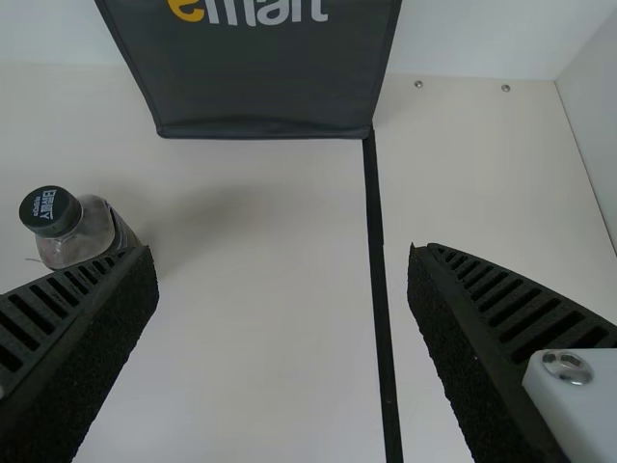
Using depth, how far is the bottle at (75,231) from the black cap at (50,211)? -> around 25 mm
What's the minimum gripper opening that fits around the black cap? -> around 38 mm
